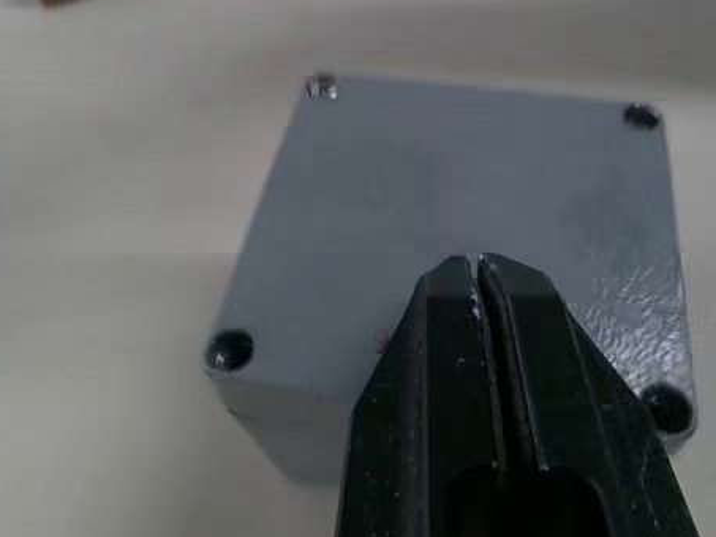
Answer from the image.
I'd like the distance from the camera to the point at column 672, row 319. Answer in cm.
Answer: 9.7
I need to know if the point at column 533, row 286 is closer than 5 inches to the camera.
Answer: yep
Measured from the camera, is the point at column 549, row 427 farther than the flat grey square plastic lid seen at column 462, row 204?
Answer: nope
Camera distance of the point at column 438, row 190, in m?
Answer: 0.114
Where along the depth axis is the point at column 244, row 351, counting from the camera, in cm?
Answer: 10.6
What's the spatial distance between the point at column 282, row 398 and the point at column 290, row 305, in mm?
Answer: 15
